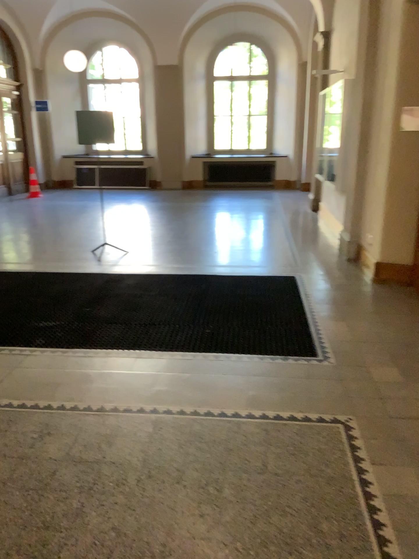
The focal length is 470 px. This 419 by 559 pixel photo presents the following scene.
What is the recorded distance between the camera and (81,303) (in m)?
4.34

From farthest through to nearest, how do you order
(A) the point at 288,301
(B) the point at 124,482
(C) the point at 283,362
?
(A) the point at 288,301, (C) the point at 283,362, (B) the point at 124,482

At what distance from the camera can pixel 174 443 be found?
242 centimetres

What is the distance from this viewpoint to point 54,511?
6.52 ft

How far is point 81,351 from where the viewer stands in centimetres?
343

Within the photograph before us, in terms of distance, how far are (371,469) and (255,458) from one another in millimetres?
545

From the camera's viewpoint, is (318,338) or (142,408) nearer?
(142,408)

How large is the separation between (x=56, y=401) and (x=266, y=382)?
4.23 ft

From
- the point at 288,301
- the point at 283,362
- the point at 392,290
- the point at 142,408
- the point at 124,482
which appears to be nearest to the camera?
the point at 124,482

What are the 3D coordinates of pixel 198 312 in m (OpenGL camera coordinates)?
(-0.09, -0.34, -4.14)

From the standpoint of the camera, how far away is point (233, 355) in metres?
3.34

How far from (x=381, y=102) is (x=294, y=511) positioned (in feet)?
13.5

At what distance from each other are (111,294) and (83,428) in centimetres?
212

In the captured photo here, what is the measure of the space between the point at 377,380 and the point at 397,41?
3.27 metres

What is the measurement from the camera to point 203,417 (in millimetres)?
2633

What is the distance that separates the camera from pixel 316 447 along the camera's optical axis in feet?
7.77

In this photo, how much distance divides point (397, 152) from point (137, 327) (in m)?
3.02

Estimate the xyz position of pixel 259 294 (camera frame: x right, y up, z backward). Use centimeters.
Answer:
(50, -21, -455)

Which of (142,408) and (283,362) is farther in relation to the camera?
(283,362)

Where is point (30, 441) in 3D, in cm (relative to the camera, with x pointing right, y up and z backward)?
(-93, -88, -245)

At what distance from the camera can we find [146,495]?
2070 mm

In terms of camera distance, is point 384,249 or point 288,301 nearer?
point 288,301

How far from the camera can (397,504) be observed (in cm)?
202
